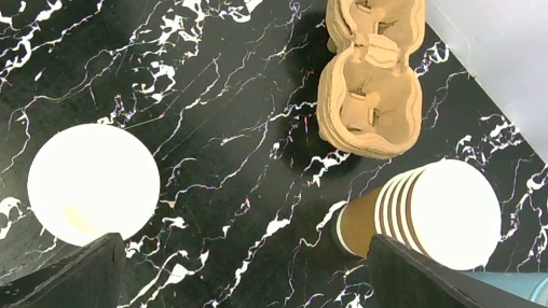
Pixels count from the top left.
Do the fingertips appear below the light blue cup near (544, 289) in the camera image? No
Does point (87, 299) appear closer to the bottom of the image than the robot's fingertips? Yes
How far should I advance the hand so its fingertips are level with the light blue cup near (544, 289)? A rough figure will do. About 8 cm
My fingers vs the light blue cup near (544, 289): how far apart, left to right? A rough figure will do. Right 25 cm
